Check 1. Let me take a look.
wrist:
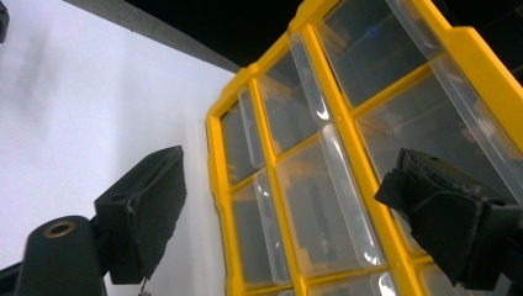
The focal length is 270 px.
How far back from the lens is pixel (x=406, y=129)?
20.1 centimetres
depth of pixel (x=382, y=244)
19.2 centimetres
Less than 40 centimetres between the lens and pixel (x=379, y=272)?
yes
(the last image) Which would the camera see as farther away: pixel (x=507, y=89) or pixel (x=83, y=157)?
pixel (x=83, y=157)
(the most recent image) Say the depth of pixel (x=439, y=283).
16.9 centimetres
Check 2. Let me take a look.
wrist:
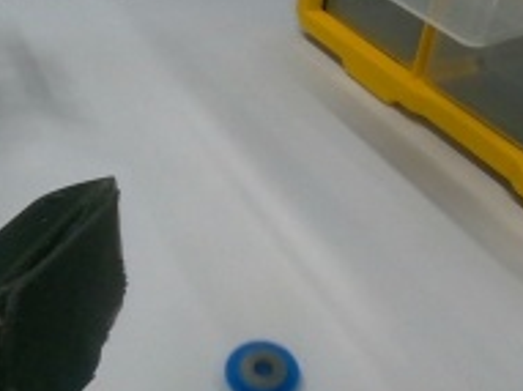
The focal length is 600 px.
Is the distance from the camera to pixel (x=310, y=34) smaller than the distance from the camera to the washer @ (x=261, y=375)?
no
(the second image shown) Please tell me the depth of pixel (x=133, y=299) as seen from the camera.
26.4 centimetres
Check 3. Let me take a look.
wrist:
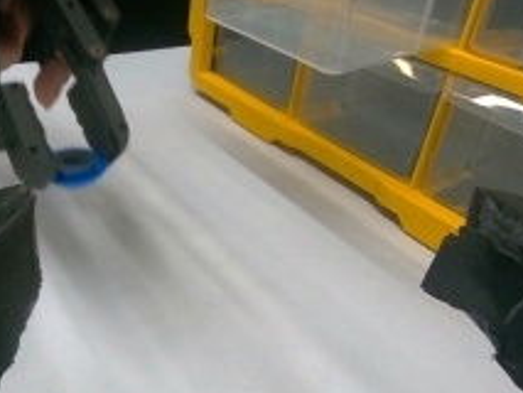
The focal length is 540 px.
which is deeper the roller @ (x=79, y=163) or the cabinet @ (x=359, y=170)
the cabinet
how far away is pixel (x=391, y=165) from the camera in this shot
38.3 centimetres
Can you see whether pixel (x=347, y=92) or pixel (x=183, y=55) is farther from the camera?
pixel (x=183, y=55)
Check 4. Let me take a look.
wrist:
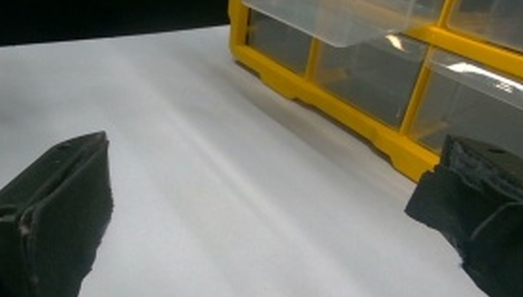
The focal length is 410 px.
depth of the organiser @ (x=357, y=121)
39.1 centimetres
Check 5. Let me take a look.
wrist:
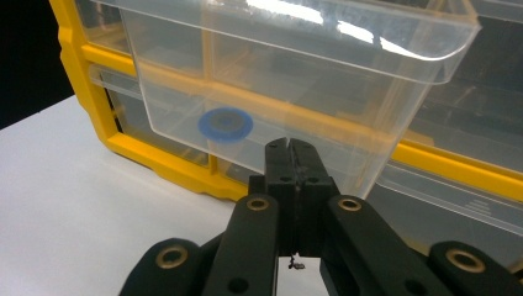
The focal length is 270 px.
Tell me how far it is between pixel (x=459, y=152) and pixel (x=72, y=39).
28.4 centimetres
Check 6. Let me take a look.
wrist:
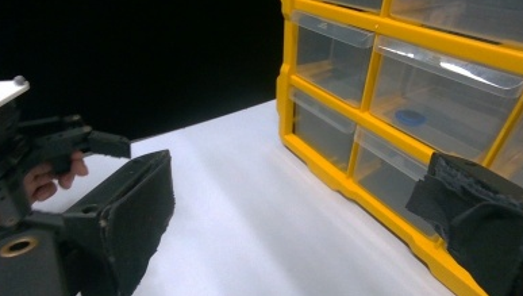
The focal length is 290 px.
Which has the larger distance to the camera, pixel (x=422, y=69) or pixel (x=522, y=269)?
pixel (x=422, y=69)
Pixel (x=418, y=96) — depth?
25.4 centimetres
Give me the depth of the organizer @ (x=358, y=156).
33.9 centimetres
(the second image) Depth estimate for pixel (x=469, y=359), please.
25.1 centimetres
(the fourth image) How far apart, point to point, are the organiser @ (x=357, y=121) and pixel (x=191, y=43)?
29.3 centimetres
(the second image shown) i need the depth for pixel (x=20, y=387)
6.9 centimetres
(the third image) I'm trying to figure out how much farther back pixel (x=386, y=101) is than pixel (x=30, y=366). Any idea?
14.3 centimetres
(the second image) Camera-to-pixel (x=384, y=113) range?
40.5 centimetres
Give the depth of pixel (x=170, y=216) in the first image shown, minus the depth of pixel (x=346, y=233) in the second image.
-22.4 centimetres
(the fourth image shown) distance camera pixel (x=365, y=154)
38.1 centimetres
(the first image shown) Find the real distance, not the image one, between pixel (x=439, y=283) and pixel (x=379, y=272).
3.6 centimetres
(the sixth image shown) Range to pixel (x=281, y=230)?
33.8 centimetres
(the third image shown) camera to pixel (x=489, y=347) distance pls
29.2 centimetres
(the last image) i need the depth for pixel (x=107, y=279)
6.5 centimetres
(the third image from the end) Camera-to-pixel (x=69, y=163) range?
7.2 centimetres
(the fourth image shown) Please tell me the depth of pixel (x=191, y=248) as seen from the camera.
25.9 centimetres
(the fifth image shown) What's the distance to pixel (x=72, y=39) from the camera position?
21.3 centimetres
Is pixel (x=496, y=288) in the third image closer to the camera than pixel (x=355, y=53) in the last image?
yes
